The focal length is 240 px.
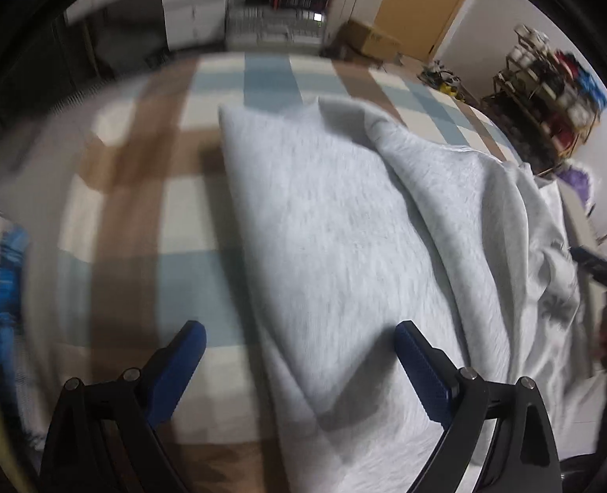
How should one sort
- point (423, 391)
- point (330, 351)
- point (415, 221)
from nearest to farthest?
point (423, 391)
point (330, 351)
point (415, 221)

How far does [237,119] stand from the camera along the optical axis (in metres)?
0.128

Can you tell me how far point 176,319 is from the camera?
0.371 feet

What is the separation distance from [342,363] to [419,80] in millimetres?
1763

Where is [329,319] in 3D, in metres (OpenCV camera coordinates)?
(0.011, 0.031, 0.101)

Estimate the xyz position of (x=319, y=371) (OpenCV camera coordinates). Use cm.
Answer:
(0.7, 5.3, 9.4)

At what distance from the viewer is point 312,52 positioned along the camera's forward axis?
0.883 m

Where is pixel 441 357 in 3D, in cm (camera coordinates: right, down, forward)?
(5.3, 4.2, 7.5)

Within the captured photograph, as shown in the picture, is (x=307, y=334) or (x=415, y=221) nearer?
(x=307, y=334)

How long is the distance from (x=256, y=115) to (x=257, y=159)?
0.037 m

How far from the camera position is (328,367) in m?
0.095

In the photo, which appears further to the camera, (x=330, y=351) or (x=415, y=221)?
(x=415, y=221)

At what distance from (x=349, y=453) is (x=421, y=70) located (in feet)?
6.871

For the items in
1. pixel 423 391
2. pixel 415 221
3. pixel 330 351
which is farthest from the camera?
pixel 415 221

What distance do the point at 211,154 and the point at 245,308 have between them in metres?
0.112

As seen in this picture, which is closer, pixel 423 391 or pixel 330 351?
pixel 423 391

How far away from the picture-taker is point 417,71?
1268mm

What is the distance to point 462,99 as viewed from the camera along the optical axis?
106.7 centimetres

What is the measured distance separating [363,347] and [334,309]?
0.075ft

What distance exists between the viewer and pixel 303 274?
10.5 centimetres

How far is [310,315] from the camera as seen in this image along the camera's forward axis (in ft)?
0.328

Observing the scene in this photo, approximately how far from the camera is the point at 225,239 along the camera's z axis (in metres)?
0.136

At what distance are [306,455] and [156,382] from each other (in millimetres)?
76
